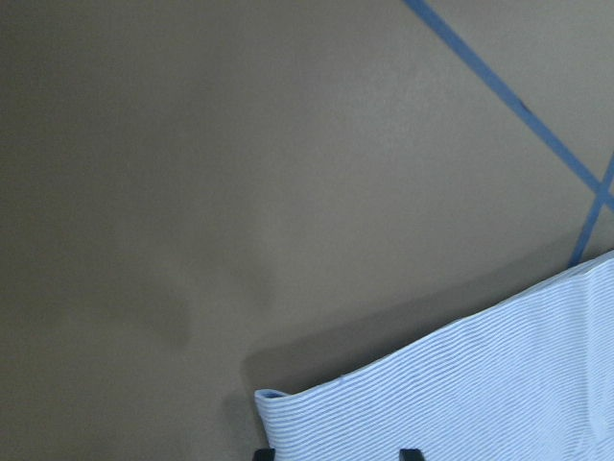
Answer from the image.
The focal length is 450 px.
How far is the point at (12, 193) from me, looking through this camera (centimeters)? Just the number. 16.5
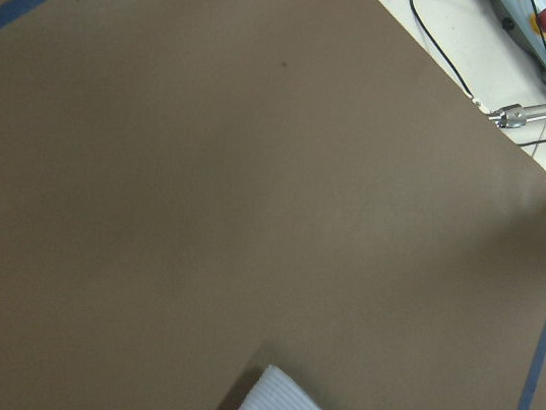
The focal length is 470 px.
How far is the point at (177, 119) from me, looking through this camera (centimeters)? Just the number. 27.3
